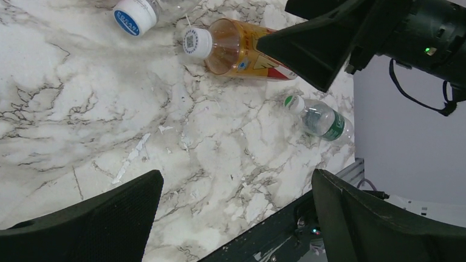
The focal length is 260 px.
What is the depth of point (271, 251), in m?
0.464
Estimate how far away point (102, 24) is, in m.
0.240
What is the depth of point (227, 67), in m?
0.302
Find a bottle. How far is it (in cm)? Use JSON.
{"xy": [222, 44], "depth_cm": 29.2}
